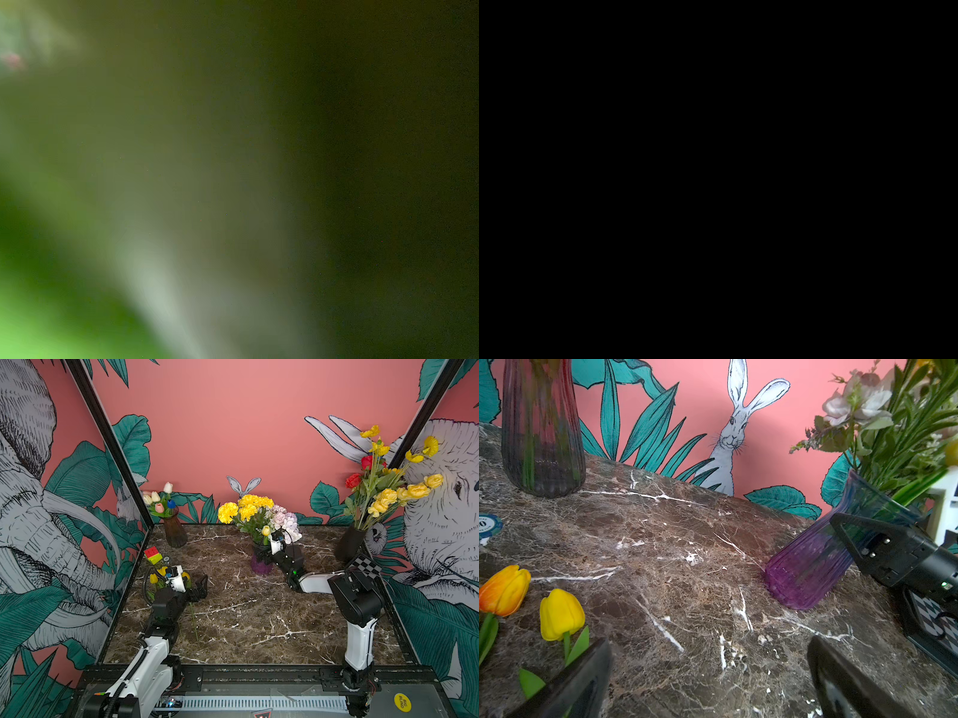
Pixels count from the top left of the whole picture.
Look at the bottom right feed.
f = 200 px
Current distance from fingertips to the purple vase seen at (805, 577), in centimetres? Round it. 27 centimetres from the fingertips.
